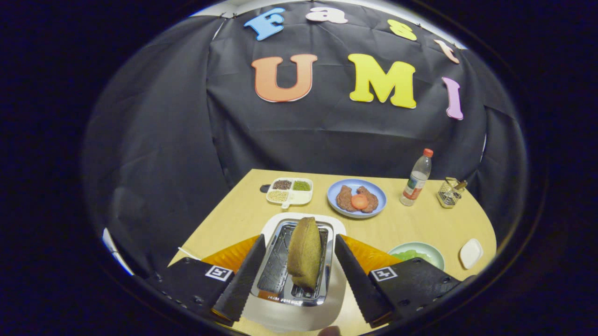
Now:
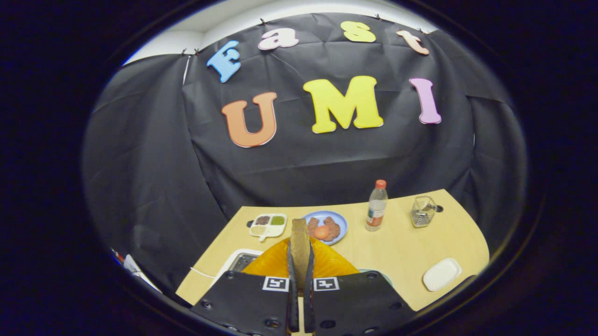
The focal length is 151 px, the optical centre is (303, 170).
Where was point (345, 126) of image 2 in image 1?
[382, 100]
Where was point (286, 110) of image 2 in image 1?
[325, 73]
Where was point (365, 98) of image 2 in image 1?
[404, 81]
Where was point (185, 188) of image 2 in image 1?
[186, 143]
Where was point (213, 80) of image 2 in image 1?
[247, 38]
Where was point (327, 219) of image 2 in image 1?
[361, 188]
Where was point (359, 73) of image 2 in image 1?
[401, 59]
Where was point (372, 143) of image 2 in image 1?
[404, 121]
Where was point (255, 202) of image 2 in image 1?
[266, 166]
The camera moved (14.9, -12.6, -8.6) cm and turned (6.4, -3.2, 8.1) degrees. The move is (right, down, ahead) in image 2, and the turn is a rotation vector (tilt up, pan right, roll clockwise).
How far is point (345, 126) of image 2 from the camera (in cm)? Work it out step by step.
Same point in image 1: (382, 100)
Lens distortion: too large to triangulate
Depth: about 66.0 cm
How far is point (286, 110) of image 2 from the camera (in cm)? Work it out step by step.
Same point in image 1: (325, 73)
Lens distortion: too large to triangulate
Depth: about 67.2 cm
